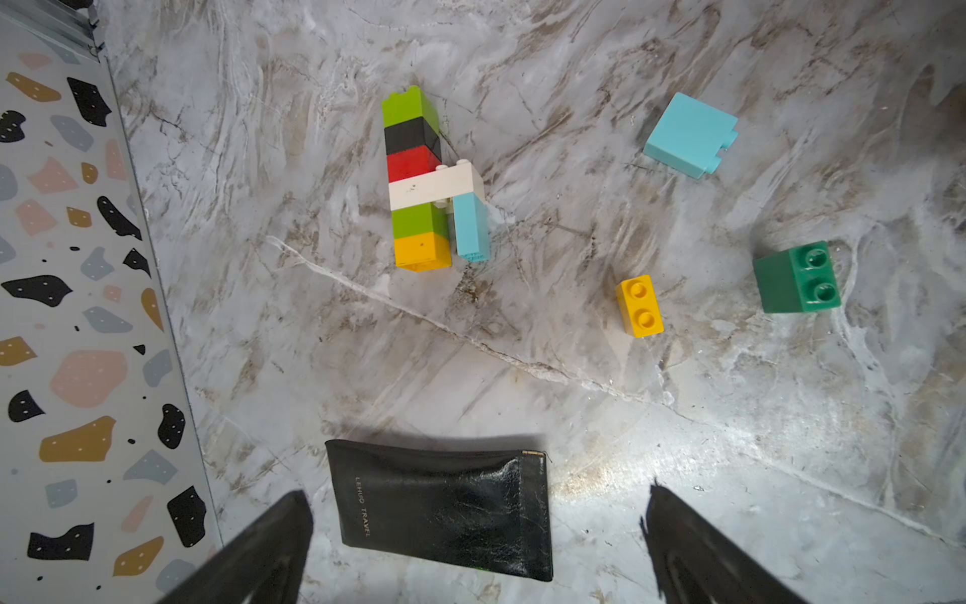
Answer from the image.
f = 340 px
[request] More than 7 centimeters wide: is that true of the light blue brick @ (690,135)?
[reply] no
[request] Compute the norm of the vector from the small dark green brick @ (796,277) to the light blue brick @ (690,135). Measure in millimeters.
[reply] They're about 98 millimeters apart.
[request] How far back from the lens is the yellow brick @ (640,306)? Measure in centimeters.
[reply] That's 19.5 centimeters.
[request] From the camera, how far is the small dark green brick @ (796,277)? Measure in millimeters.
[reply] Approximately 176 millimeters.
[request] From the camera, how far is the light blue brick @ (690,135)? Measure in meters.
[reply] I'd estimate 0.208 meters.
